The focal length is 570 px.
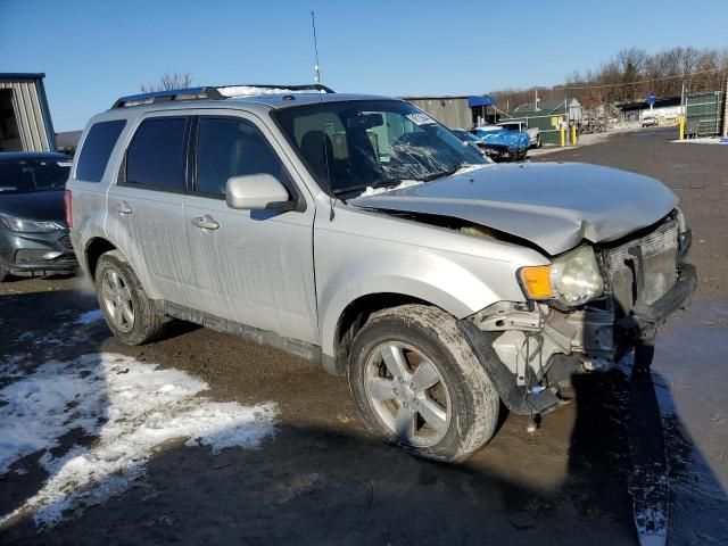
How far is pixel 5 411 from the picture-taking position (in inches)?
159

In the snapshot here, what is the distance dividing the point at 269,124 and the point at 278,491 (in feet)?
7.00

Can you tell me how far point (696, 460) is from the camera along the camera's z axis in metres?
2.93

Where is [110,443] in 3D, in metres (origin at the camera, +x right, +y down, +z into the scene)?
(-1.55, 1.04, 3.51)

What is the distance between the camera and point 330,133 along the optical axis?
365cm

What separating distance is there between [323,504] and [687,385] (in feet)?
8.13

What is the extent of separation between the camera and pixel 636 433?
119 inches

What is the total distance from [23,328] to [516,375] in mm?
5415

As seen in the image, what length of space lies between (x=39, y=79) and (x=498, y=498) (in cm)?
2158

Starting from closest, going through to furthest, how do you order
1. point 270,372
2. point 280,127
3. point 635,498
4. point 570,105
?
point 635,498, point 280,127, point 270,372, point 570,105

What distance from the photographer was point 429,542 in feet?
8.20

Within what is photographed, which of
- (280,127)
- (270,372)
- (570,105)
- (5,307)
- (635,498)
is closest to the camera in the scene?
(635,498)

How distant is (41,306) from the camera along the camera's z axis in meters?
6.79

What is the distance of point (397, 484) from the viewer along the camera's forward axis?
9.55 feet

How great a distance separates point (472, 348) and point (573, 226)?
0.72m

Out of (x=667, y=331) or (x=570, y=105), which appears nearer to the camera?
(x=667, y=331)

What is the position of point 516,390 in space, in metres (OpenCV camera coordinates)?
(0.71, 0.54, 2.64)

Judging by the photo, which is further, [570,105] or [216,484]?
[570,105]

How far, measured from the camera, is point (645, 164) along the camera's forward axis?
18.0 meters

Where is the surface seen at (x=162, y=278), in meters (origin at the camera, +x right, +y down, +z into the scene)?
(-1.57, 0.04, 4.44)

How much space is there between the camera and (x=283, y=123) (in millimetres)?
3564

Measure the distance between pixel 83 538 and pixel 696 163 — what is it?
1866 centimetres

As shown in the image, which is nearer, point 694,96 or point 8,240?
point 8,240
